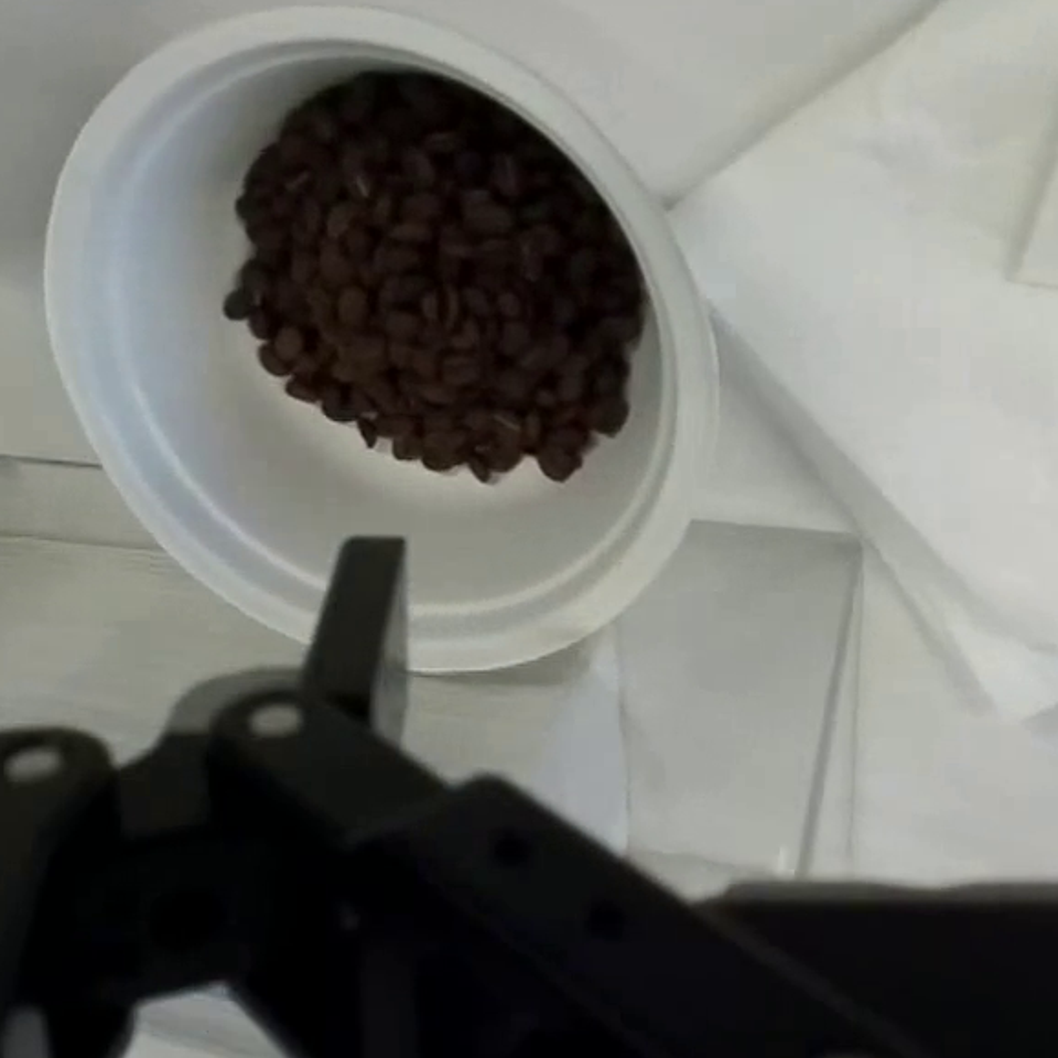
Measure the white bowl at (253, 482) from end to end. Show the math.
Physical size: about 15.4 cm
Edge pixels: (122, 80), (636, 594)
Size in the image = sqrt((636 - 122)^2 + (594 - 80)^2) = 727 px
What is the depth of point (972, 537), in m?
0.31
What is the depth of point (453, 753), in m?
0.31
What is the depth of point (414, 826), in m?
0.09
